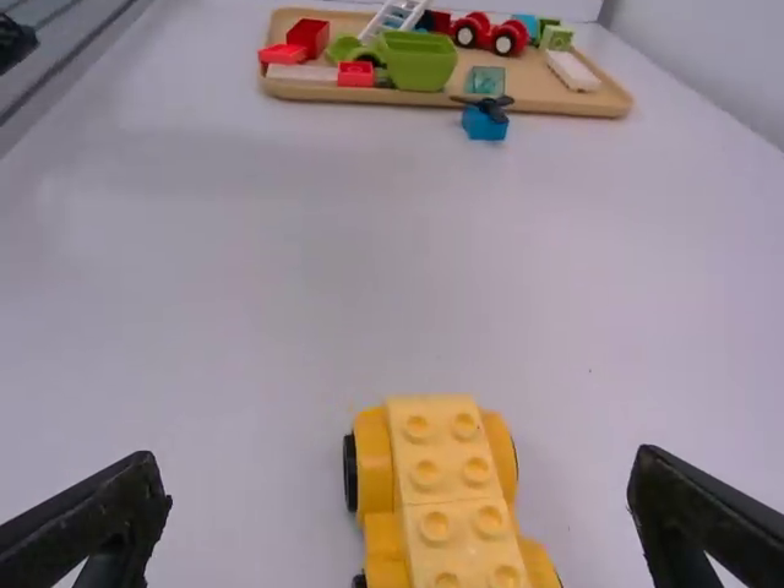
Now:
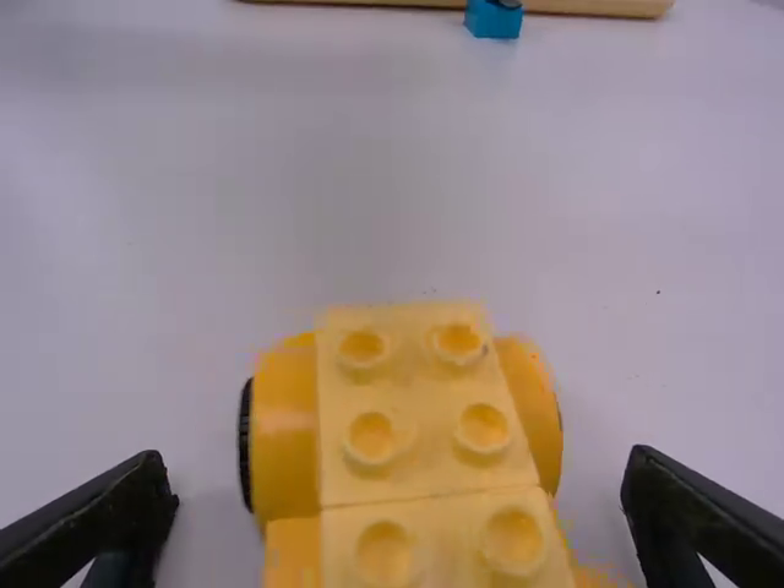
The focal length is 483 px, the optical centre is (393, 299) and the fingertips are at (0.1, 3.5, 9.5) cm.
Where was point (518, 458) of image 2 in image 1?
[493, 484]
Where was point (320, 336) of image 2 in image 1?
[393, 417]
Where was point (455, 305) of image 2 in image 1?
[462, 401]
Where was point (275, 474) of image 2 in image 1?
[371, 489]
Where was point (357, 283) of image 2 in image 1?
[393, 362]
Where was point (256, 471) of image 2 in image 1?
[360, 487]
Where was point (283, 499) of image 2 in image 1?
[375, 501]
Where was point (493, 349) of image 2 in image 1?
[481, 427]
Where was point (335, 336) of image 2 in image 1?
[402, 418]
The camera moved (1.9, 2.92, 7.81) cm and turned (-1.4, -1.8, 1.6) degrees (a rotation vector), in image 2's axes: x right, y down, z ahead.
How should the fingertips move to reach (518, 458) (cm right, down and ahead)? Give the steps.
Same point in image 1: (493, 484)
Lens distortion: small
Without the rotation = (493, 484) rotated by (1.4, 1.8, -1.6) degrees = (513, 469)
Disparity in y = 469 - 458 = 11 px
Pixels from centre = 469 - 299 = 170 px
Depth = (focal length * move down - pixels from centre * move ahead) / disparity = (483 * 2.92 - 170 * 7.81) / 11 = (1410.36 - 1327.7) / 11 = 82.66 / 11 = 7.5 cm
Right of the camera = (x - centre x) * depth / focal length = (518 - 393) * 7.5 / 483 = 1.9 cm
Down from the camera = (y - centre y) * depth / focal length = (458 - 299) * 7.5 / 483 = 2.5 cm
Offset = (right, down, depth) - fingertips = (1.9, 2.5, 7.5) - (0.1, 3.5, 9.5) = (1.8, -1.0, -2.0) cm
Between the fingers? no
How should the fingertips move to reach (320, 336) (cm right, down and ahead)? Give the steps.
Same point in image 1: (393, 417)
Lens distortion: small
Without the rotation = (393, 417) rotated by (1.4, 1.8, -1.6) degrees = (411, 404)
Disparity in x = 411 - 320 = 91 px
Pixels from centre = 411 - 393 = 18 px
Depth = (focal length * move right - pixels from centre * move ahead) / disparity = (483 * 1.9 - 18 * 7.81) / 91 = (917.7 - 140.58) / 91 = 777.12 / 91 = 8.5 cm
Right of the camera = (x - centre x) * depth / focal length = (320 - 393) * 8.5 / 483 = -1.3 cm
Down from the camera = (y - centre y) * depth / focal length = (336 - 299) * 8.5 / 483 = 0.7 cm
Offset = (right, down, depth) - fingertips = (-1.3, 0.7, 8.5) - (0.1, 3.5, 9.5) = (-1.4, -2.8, -1.0) cm
Between the fingers? no
